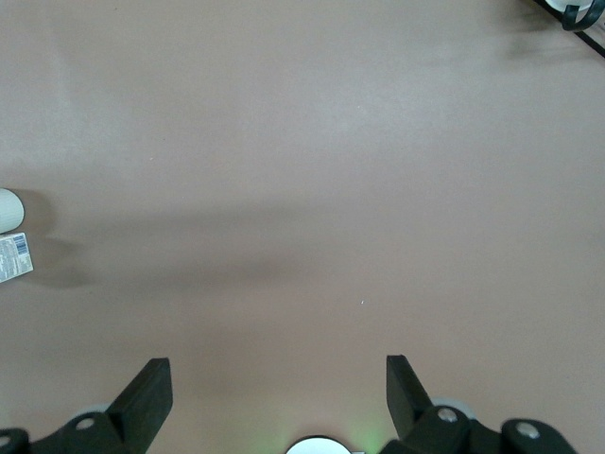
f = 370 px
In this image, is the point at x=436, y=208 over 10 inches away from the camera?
yes
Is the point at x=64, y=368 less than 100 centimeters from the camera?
yes
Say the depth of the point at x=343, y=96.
About 58.3 centimeters.
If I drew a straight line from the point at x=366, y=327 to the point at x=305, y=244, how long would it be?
19.1 centimeters
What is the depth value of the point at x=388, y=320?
About 66.3 centimeters from the camera.
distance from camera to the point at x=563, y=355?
66.5 centimeters or so.
